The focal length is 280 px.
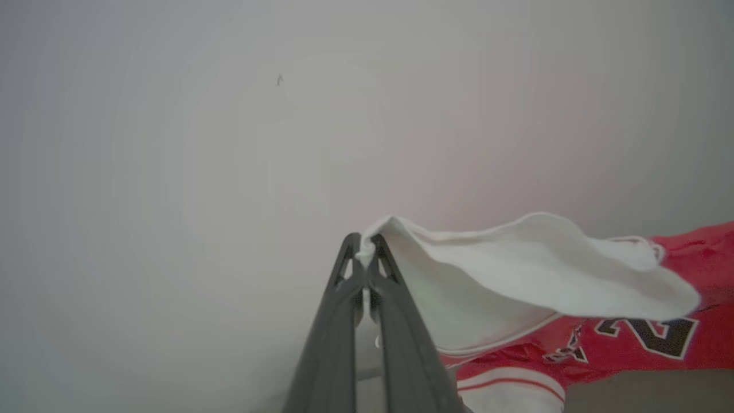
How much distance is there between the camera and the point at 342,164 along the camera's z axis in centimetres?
39.5

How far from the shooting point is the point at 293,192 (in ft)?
1.278

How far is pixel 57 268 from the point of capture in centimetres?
35.4

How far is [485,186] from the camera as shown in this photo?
44.3cm

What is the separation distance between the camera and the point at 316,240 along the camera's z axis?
411mm

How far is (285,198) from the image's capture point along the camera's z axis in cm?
38.9

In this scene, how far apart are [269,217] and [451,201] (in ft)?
0.887

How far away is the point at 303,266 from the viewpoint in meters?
0.422

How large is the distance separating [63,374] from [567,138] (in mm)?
895

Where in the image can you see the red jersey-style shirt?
[596, 355]

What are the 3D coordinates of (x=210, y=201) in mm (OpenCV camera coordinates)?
(-207, 8, 371)

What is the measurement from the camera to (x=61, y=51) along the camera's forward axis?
0.290m

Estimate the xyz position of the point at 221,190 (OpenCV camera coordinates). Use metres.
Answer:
(-0.192, -0.006, 0.370)

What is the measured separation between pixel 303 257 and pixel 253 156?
0.528ft
